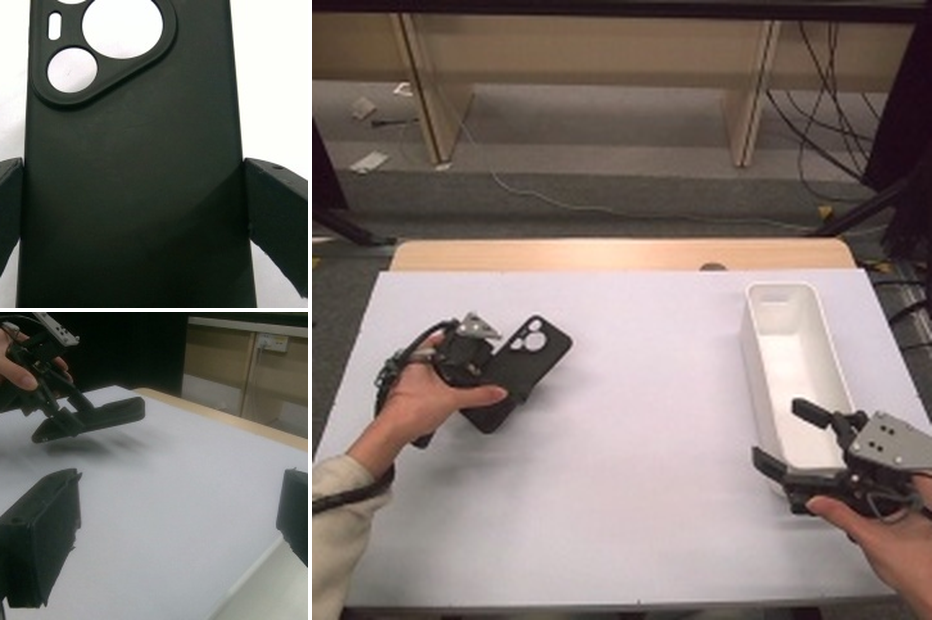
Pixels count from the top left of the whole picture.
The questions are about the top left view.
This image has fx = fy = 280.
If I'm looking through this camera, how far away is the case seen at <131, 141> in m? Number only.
0.086
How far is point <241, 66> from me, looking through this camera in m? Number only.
0.189
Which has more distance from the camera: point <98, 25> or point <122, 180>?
point <98, 25>
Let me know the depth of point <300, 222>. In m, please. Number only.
0.071
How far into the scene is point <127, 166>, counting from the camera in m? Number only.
0.085
